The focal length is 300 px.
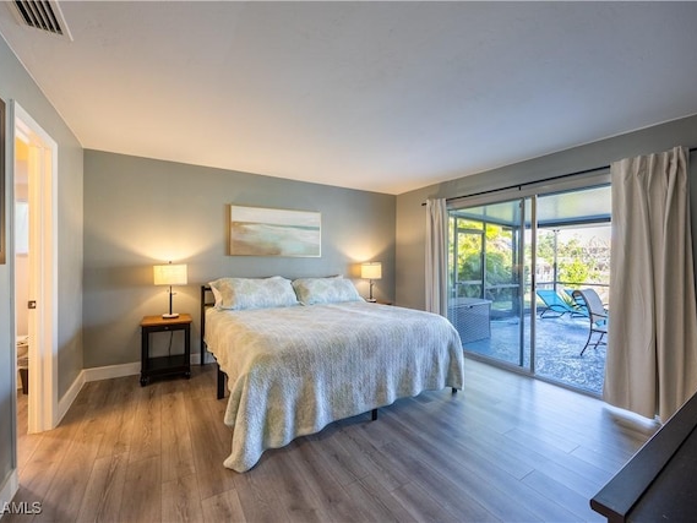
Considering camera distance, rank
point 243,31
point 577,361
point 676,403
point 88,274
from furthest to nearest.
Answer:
point 577,361
point 88,274
point 676,403
point 243,31

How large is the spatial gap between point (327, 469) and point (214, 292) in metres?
2.27

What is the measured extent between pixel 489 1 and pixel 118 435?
11.2 feet

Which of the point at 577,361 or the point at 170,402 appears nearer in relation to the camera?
the point at 170,402

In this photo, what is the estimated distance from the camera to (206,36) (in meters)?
1.56

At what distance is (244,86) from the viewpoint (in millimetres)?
1997

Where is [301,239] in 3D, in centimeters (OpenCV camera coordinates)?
(-65, -31, 427)

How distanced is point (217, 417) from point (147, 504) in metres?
0.89

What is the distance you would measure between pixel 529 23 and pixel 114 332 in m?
4.26

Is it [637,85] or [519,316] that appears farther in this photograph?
[519,316]

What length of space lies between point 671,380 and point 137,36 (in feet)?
13.8

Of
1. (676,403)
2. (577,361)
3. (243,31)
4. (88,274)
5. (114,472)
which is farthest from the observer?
(577,361)

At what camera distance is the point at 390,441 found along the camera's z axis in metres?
2.17

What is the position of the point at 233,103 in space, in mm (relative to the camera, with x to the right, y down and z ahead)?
(-837, -1148, 2214)

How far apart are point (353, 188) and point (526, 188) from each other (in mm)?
2372

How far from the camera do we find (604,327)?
4.03m

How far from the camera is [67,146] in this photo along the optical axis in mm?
2612

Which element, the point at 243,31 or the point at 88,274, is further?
the point at 88,274

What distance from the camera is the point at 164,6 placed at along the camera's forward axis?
1.37 m

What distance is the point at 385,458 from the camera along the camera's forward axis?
1975mm

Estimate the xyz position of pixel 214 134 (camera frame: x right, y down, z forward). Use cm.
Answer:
(-121, -116, 276)

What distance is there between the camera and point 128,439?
7.05 feet

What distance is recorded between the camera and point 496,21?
1.44m
